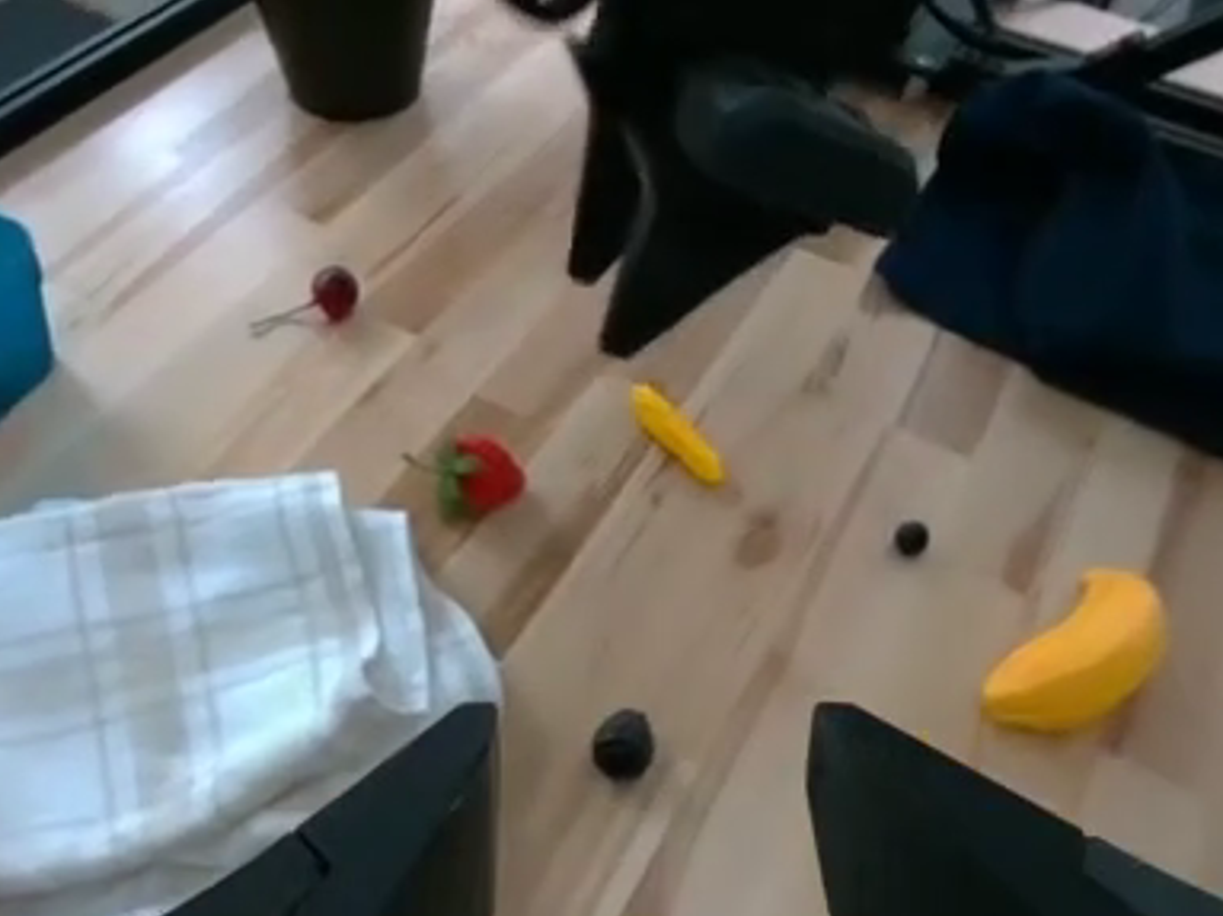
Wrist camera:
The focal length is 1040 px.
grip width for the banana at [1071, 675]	3.7 centimetres
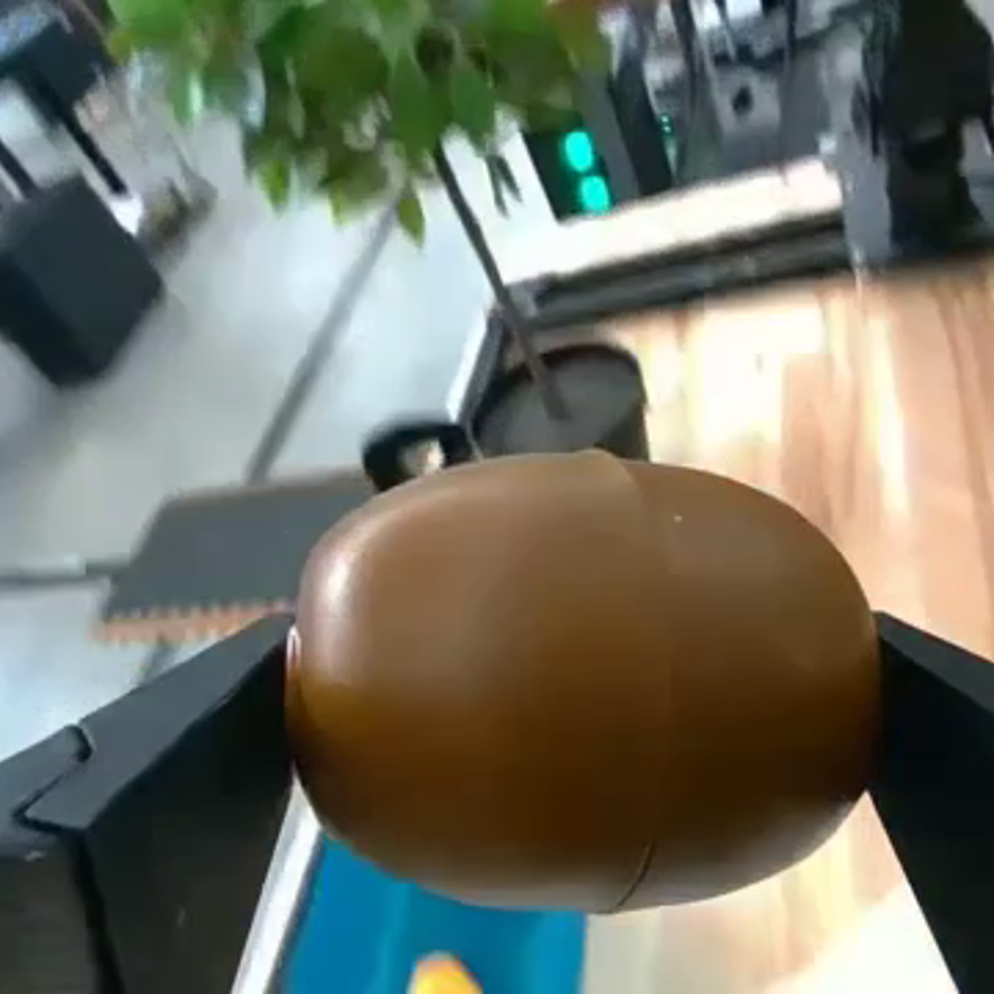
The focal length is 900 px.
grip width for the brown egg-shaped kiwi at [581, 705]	5.8 centimetres
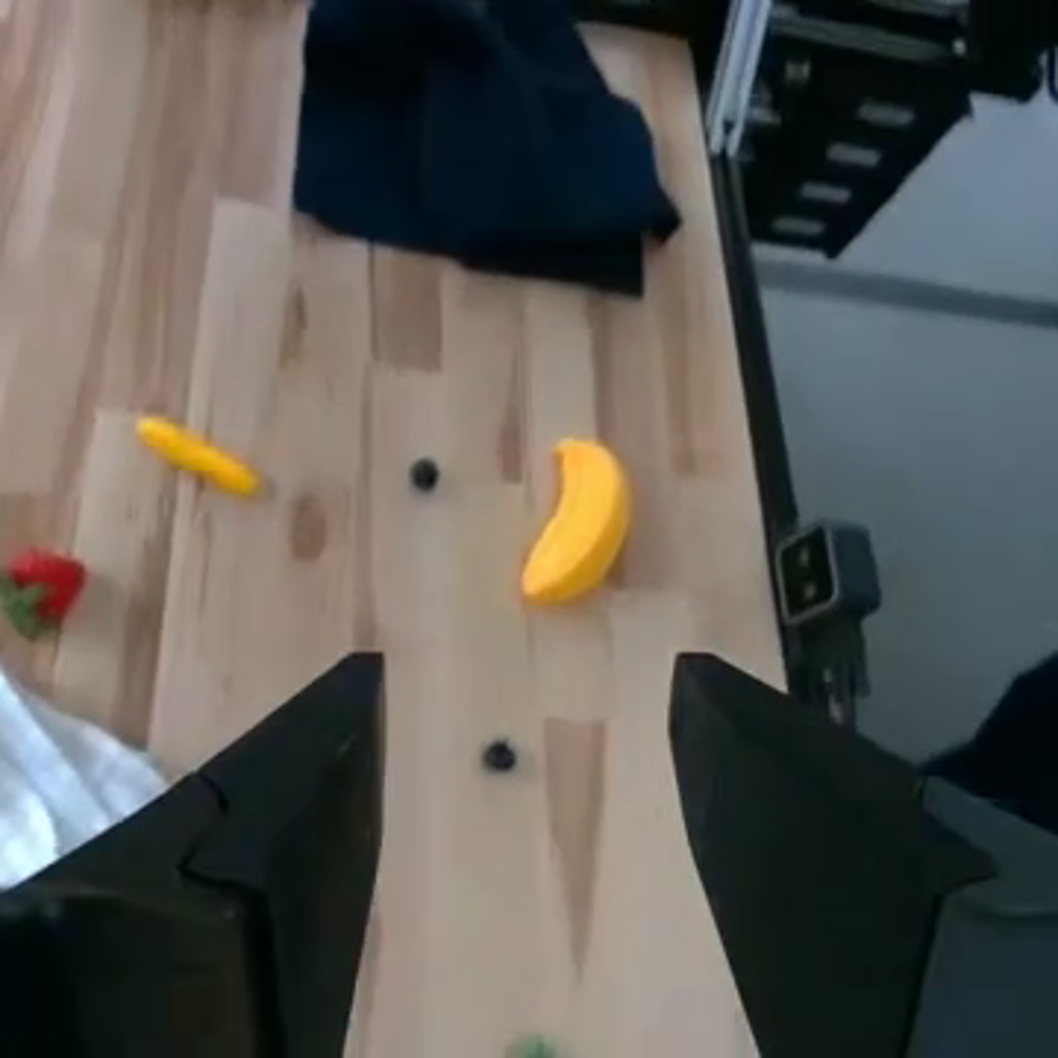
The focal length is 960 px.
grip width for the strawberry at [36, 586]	3.7 centimetres
